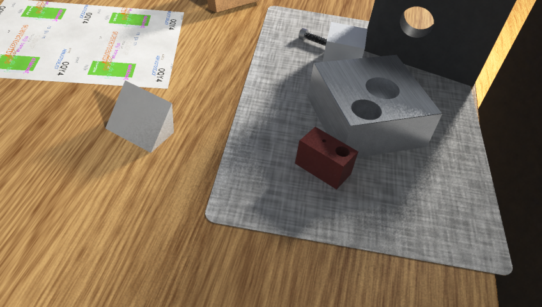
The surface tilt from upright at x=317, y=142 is 90 deg.
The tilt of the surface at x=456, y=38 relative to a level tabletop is 90 deg.
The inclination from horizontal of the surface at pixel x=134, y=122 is 48 deg.
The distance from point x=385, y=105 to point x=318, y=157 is 115 millimetres.
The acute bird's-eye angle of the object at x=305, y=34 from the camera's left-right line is 28 deg.
